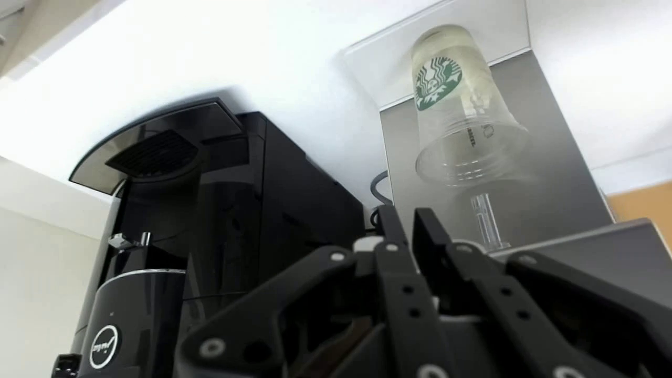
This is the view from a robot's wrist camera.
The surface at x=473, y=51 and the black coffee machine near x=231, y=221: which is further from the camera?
The black coffee machine near x=231, y=221
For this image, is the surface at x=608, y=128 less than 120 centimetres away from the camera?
Yes
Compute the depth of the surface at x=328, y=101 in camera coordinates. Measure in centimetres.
48.1 centimetres
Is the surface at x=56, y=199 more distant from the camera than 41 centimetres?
Yes
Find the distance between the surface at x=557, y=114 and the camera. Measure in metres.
0.365 metres
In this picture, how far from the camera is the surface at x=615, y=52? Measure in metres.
0.444 metres
